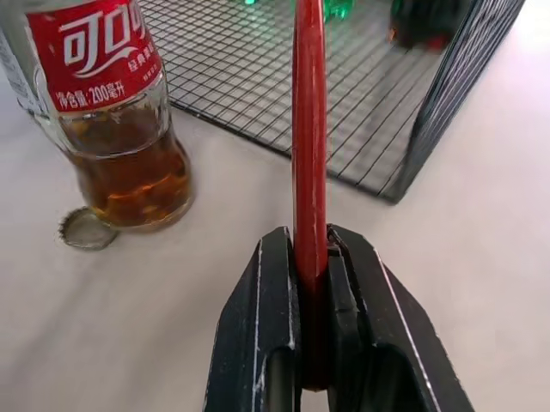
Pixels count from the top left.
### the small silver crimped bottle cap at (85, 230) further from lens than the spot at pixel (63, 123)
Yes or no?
Yes

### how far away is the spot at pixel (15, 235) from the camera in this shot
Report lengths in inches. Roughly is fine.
The camera is 7 inches from the spot at pixel (15, 235).

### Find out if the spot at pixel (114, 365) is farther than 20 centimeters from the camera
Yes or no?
No

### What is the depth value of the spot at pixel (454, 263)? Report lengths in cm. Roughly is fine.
16 centimeters.

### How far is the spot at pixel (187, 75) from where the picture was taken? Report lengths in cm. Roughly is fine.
Somewhere near 27 centimeters.

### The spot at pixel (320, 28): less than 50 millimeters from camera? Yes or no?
No

